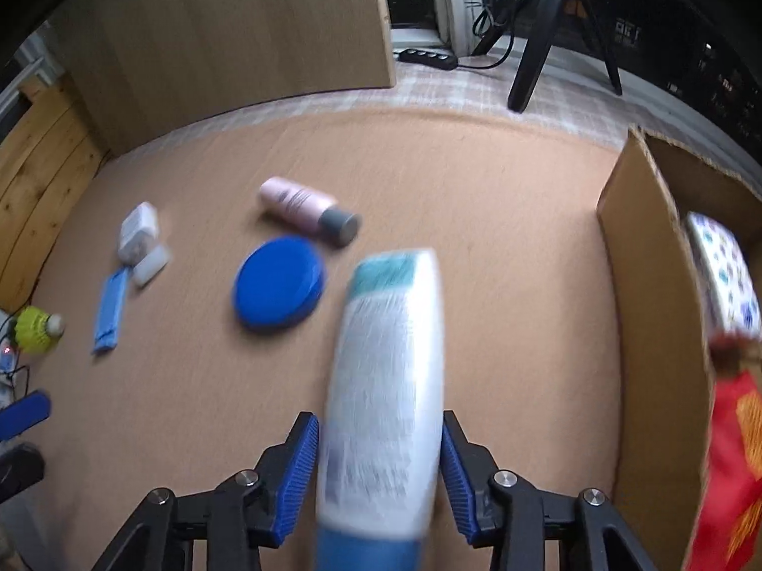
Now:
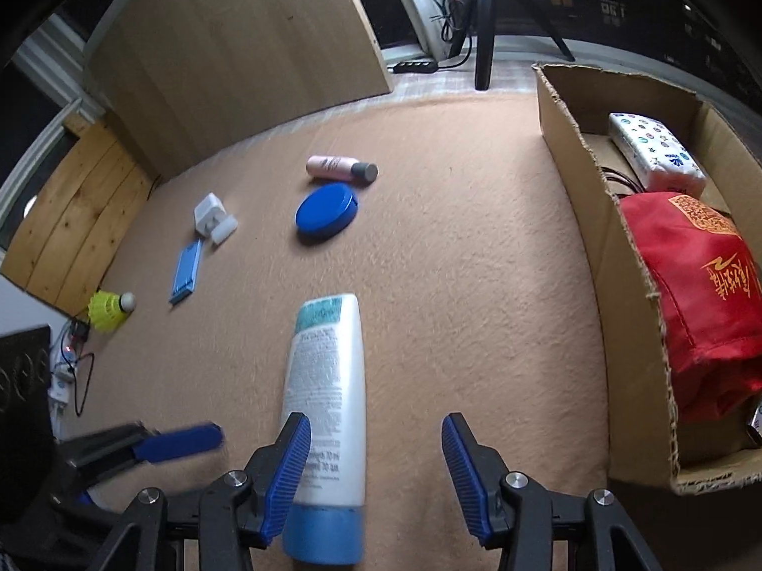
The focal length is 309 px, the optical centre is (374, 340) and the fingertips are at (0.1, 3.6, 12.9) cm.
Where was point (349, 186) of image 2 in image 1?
[315, 244]
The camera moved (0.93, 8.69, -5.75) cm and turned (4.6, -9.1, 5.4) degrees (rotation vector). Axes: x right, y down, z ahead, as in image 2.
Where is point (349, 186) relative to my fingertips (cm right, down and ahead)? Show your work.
Match in image 1: (315, 244)
Lens distortion: too large to triangulate
Estimated depth: about 22.9 cm
Right of the camera: about -2.0 cm
Down from the camera: about -12.6 cm
Offset = (right, down, depth) - fingertips = (-2.0, -12.6, 22.9) - (0.1, 3.6, 12.9) = (-2.1, -16.2, 10.0) cm
Between the fingers? no
